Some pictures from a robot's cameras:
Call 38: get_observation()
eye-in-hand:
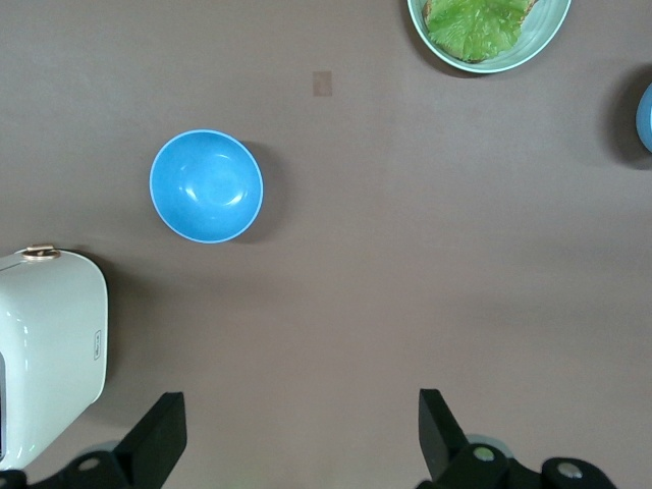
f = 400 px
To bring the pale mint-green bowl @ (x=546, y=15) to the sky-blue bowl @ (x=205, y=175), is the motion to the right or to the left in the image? left
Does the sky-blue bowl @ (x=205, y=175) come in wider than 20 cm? no
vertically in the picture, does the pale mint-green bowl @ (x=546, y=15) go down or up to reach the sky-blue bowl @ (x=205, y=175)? down
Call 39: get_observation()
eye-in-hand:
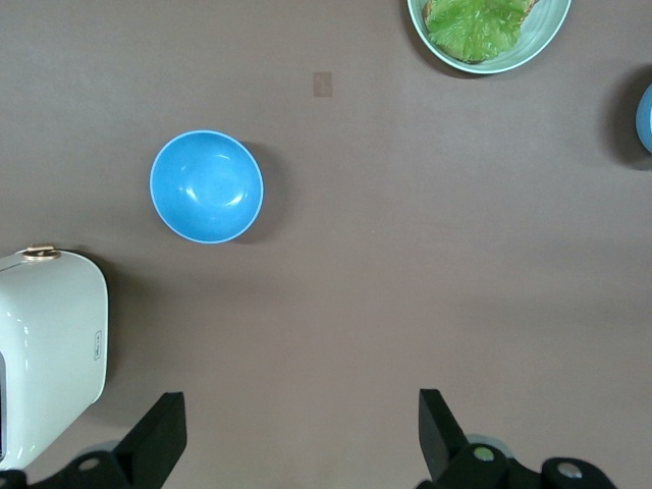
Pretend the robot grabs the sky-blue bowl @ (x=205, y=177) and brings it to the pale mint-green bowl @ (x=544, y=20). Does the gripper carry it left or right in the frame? right
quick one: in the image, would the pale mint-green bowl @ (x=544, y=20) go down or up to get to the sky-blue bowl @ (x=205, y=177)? down
